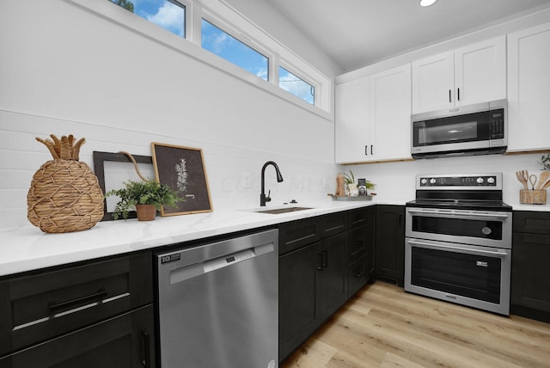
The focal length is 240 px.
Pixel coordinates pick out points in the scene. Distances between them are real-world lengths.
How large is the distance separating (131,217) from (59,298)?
2.37 ft

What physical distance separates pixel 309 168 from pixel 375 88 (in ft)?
4.46

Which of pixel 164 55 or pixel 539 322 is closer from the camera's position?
pixel 164 55

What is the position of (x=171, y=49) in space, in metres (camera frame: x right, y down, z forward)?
(-0.68, -0.88, 1.61)

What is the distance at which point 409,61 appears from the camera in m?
2.87

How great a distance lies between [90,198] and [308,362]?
61.2 inches

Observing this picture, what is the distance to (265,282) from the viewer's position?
1.29m

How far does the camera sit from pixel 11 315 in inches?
23.1

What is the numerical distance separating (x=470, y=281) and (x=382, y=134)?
70.1 inches

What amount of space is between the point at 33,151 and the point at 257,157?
1.46 metres

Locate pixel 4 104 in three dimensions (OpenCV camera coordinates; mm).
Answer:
(-1157, -340, 1047)

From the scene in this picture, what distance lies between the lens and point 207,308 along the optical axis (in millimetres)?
1010

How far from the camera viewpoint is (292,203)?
2.43m

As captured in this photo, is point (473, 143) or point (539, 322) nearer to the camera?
point (539, 322)

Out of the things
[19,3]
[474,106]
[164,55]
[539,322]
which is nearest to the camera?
[19,3]

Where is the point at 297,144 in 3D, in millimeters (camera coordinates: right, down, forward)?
(256, -450, 2752)

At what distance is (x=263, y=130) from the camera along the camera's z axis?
7.57 ft

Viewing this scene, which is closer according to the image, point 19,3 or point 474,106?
point 19,3

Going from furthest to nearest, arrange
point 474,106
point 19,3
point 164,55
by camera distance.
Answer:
point 474,106 > point 164,55 > point 19,3

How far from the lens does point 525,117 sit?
2.28 meters

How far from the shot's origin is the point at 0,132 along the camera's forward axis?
1031 millimetres

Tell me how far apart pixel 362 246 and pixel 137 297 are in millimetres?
2180

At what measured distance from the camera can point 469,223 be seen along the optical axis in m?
2.28
